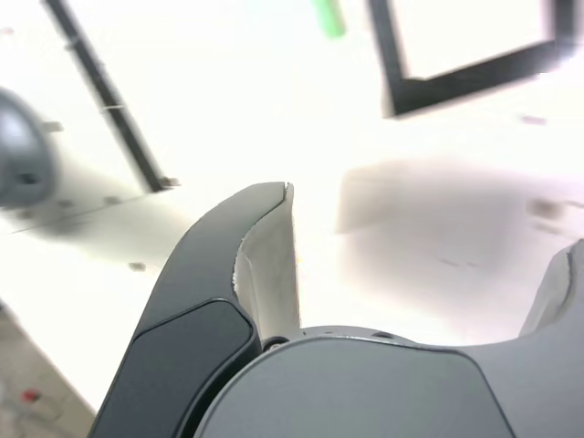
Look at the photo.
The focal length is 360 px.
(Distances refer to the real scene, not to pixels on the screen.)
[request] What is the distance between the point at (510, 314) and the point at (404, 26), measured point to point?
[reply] roughly 20.7 cm
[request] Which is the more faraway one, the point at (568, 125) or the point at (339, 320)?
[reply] the point at (339, 320)
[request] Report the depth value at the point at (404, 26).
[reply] roughly 18.8 cm
